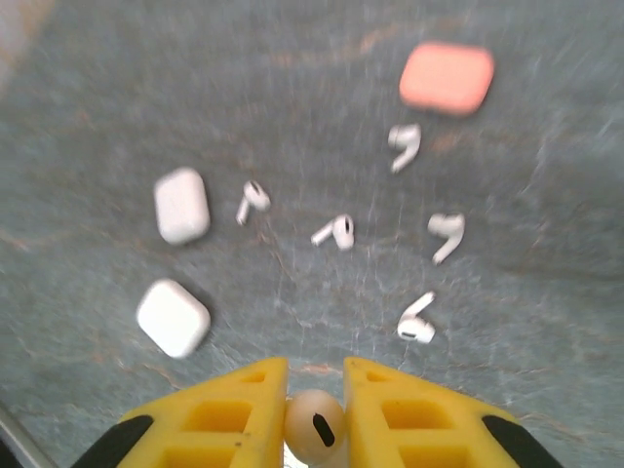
**Is the camera closer to point 45,113 than to the tabletop near 292,107?**
nope

**I'd like the distance from the camera to point 532,297.**
8.9 inches

**Tell which is farther away: point 461,168 or point 140,104.**
point 140,104

**Does point 276,26 lie farther from the camera than point 64,71?**
nope

**So how far is the tabletop near 292,107 from point 45,113?**
12.7 inches

